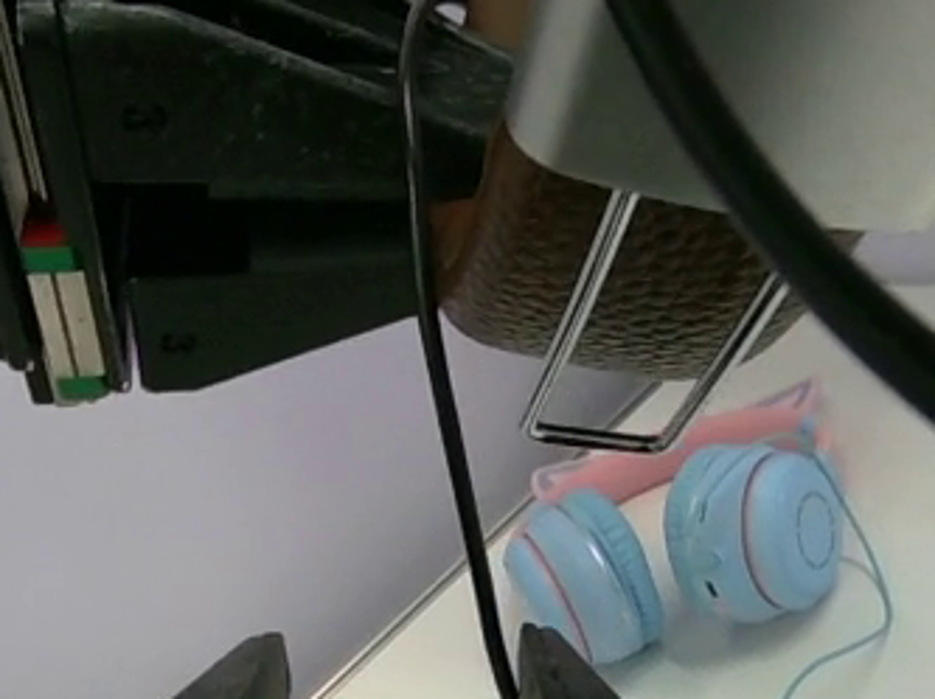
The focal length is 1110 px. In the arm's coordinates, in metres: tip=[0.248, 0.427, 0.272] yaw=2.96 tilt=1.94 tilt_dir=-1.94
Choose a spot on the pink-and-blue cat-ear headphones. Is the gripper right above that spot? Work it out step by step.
Pink-and-blue cat-ear headphones: at (753, 520)
Where the gripper would land: below the picture
Offset right in the picture ≈ 0.066 m
Offset up in the picture ≈ 0.284 m
Picture right, in the arm's axes = (cos(yaw), sin(yaw)) = (cos(2.96), sin(2.96)) = (-0.984, 0.181)
Picture up, in the arm's axes = (-sin(yaw), cos(yaw)) = (-0.181, -0.984)
Move = offset right × picture right + offset up × picture up = 0.066 × (-0.984, 0.181) + 0.284 × (-0.181, -0.984) = (-0.116, -0.268) m
Goal = tip + move = (0.248, 0.427) + (-0.116, -0.268) = (0.132, 0.159) m
Length of the move = √((-0.116)² + (-0.268)²) = 0.292 m
Lined up (within 0.02 m)? 0.292 ≥ 0.02, so no
